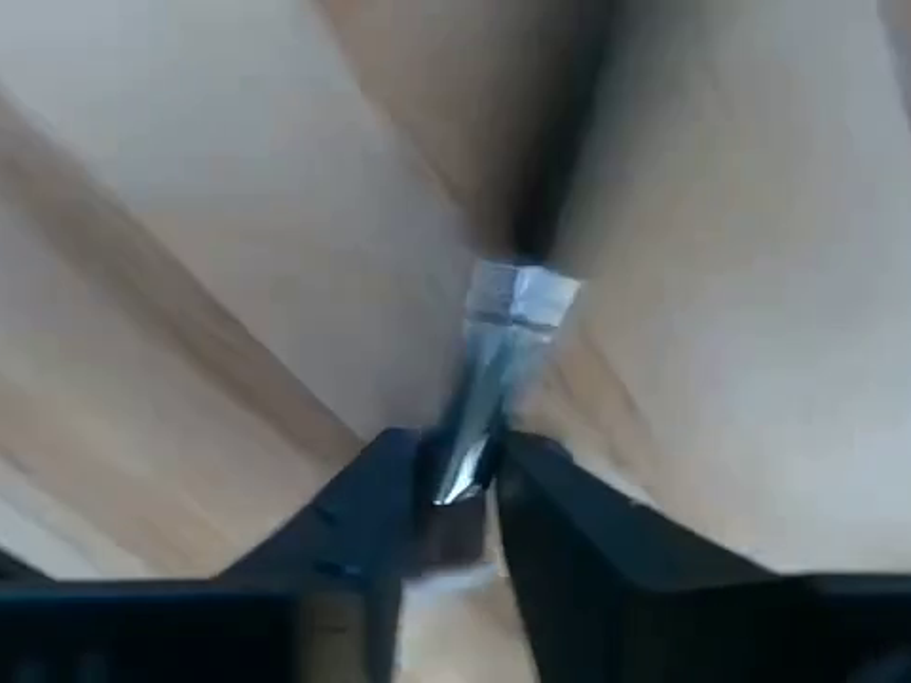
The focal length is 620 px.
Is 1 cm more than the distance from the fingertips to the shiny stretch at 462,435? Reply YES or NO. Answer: NO
